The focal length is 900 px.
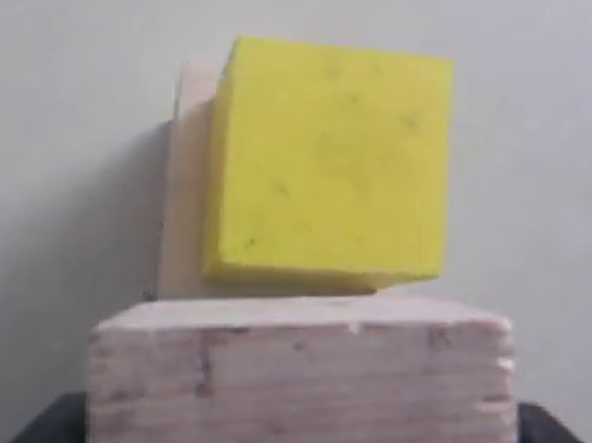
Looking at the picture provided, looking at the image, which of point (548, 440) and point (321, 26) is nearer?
point (548, 440)

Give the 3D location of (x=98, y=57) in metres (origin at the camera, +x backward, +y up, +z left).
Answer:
(-0.369, 0.067, 0.081)

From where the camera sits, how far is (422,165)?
24.1 cm

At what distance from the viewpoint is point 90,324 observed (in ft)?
1.168

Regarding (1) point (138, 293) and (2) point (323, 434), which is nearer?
(2) point (323, 434)

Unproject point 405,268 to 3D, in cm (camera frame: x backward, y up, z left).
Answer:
(-23.7, -1.2, -2.9)

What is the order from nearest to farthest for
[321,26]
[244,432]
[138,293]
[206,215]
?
[244,432], [206,215], [138,293], [321,26]

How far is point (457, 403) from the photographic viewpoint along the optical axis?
0.102m

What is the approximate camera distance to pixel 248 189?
0.232 meters

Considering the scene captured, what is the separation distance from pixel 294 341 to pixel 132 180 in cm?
27.5

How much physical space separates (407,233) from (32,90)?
0.192 metres

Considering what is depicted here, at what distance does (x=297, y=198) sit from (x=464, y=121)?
0.600ft

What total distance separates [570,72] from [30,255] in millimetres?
249

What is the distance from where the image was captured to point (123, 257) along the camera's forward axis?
14.23 inches

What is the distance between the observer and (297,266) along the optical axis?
0.760 ft

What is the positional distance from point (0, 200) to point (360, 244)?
0.179 m

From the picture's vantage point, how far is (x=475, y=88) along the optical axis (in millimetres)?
400

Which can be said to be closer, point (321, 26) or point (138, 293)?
point (138, 293)

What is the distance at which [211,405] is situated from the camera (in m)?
0.100

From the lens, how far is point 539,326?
392mm

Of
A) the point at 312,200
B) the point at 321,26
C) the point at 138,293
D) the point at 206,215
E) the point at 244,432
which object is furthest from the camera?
the point at 321,26

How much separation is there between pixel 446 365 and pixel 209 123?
0.200m

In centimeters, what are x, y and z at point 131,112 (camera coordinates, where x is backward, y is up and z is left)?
(-36.9, 4.5, 6.7)
